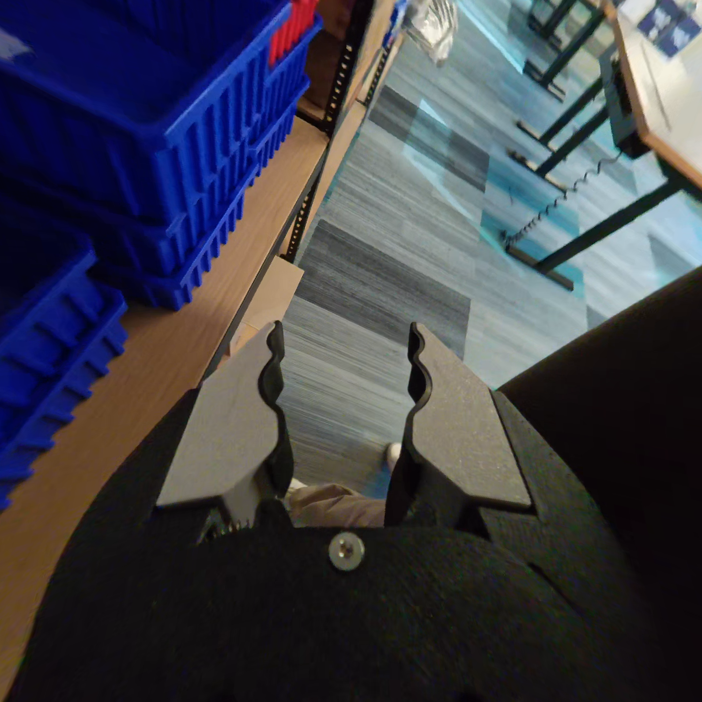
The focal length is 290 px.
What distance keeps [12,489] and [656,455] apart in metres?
0.566

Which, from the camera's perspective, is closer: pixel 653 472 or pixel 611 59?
pixel 653 472

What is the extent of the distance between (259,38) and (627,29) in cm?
256.5

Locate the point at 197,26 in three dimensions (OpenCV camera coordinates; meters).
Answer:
(-0.173, -0.366, 0.332)

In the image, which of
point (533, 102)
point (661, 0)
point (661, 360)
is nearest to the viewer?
point (661, 360)

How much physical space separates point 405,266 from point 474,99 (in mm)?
1985

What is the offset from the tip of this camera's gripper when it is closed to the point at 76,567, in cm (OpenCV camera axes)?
(-4.8, 5.2, -10.1)

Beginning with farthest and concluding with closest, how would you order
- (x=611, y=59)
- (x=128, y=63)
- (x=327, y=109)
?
1. (x=611, y=59)
2. (x=327, y=109)
3. (x=128, y=63)

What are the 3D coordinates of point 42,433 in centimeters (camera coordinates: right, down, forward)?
(-33.8, 9.0, 32.2)

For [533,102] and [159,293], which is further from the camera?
[533,102]

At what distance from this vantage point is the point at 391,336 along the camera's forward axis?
54.27 inches

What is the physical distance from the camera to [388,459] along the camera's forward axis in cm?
116.8

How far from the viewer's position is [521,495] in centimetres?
6.3

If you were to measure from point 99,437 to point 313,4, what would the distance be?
28.33 inches

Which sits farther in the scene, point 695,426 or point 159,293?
point 159,293

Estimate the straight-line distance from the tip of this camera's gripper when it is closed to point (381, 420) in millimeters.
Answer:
1120

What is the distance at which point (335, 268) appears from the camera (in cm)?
138.9

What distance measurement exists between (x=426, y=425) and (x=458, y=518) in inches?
0.88

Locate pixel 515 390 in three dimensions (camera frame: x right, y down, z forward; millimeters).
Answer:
(151, 37, 271)

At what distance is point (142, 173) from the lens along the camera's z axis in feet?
0.761

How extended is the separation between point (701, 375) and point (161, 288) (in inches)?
18.57

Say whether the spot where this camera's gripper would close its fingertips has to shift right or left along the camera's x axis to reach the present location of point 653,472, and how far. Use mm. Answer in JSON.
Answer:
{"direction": "right", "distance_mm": 165}

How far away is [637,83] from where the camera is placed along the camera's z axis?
1328mm

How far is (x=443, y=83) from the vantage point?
232.9cm

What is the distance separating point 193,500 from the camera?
6.2cm

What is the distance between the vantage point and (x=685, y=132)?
1.344 meters

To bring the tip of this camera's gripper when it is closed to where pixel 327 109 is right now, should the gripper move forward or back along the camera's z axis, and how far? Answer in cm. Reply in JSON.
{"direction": "forward", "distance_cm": 50.6}
